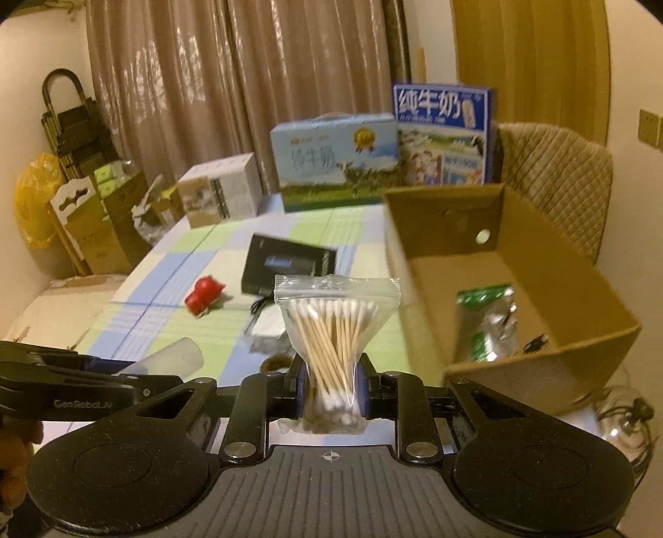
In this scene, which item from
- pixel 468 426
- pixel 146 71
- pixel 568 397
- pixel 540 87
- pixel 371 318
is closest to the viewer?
pixel 468 426

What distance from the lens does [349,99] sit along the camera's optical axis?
4.316 feet

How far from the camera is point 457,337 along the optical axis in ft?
1.178

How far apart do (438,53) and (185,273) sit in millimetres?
881

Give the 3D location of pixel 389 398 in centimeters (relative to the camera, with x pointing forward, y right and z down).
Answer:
(9.0, 1.8, 3.4)

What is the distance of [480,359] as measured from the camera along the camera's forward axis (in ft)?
0.977

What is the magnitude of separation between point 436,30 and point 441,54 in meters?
0.090

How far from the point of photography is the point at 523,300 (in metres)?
0.401

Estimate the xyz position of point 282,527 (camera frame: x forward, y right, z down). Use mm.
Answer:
(38, -8, 38)

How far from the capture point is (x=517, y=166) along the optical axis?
62.5 centimetres

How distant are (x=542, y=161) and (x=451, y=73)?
319mm

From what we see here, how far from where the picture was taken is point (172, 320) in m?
0.469

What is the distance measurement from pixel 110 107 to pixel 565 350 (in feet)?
7.674

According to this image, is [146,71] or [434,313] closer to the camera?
[434,313]

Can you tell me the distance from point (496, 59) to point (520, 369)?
29.07 inches

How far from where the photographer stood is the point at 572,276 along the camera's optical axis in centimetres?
28.4

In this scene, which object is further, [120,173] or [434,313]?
[120,173]

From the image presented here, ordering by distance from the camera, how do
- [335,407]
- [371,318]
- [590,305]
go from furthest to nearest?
[590,305]
[371,318]
[335,407]

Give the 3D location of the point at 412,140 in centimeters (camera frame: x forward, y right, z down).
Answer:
(63.0, 18.5, -33.1)

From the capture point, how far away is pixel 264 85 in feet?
4.327

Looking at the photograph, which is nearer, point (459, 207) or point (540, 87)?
point (459, 207)

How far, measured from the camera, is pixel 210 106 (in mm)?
1380

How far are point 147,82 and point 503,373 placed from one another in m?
2.011
